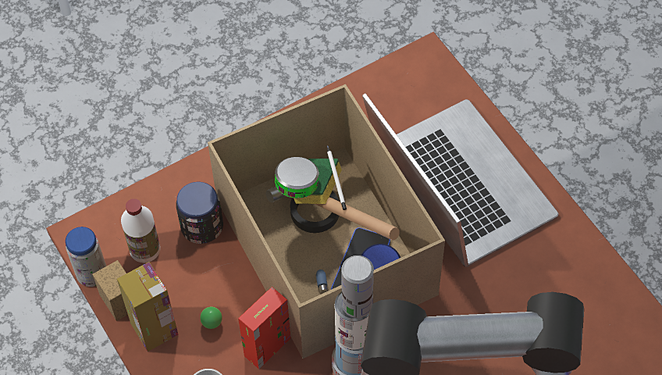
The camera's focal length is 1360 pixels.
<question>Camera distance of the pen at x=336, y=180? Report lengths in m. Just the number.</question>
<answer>2.64</answer>
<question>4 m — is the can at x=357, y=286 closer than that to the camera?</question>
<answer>Yes</answer>
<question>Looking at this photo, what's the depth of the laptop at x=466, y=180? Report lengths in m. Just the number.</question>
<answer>2.81</answer>
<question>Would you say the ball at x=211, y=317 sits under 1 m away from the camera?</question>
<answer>No</answer>
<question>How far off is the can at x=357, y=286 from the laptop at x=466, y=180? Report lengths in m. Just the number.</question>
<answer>0.66</answer>
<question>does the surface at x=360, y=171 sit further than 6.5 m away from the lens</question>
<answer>No</answer>
